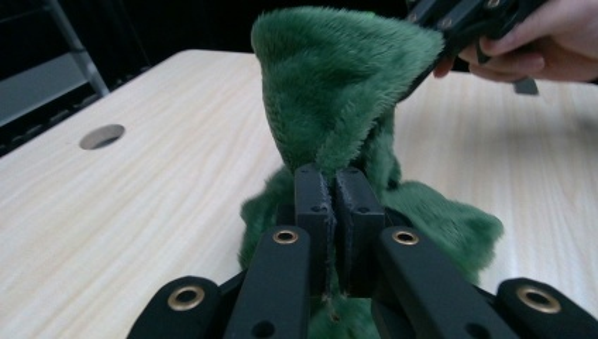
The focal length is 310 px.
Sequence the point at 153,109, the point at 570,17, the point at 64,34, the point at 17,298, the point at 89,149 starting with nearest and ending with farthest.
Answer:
the point at 570,17, the point at 17,298, the point at 89,149, the point at 153,109, the point at 64,34

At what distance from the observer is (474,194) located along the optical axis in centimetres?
24.0

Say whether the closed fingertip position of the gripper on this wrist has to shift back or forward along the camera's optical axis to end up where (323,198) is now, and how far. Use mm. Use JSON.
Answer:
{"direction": "back", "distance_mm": 27}

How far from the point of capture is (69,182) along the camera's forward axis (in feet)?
0.973

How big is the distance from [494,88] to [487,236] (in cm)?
27.2

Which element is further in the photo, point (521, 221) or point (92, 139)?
point (92, 139)

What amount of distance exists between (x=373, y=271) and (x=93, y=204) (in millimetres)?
279

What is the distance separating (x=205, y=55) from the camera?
0.506 meters

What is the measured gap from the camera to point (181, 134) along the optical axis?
341 millimetres

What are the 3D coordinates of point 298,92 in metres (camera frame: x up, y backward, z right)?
(0.031, -0.123, 0.000)

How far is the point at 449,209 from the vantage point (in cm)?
16.2

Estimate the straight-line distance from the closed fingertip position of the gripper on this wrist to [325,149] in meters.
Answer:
0.015

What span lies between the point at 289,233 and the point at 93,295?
20.2cm

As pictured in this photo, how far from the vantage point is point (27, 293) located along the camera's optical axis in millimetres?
212

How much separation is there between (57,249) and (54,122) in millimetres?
1941

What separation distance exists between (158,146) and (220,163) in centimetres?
8.4

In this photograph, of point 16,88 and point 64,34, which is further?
point 64,34

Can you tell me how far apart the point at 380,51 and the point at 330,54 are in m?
0.017

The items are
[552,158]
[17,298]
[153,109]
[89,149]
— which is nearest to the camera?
[17,298]

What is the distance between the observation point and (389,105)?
111 millimetres

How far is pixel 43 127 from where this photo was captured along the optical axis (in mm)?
1687

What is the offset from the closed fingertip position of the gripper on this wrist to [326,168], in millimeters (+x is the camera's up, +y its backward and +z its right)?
(8, 3, 0)

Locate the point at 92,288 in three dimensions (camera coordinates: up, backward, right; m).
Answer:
(-0.082, -0.209, -0.142)

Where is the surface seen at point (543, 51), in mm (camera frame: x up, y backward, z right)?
(81, -208, 168)

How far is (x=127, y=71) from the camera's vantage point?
73.45 inches

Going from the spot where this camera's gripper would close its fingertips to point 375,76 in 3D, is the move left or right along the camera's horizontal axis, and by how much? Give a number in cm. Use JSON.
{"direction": "right", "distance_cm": 1.8}

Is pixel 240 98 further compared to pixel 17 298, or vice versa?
pixel 240 98
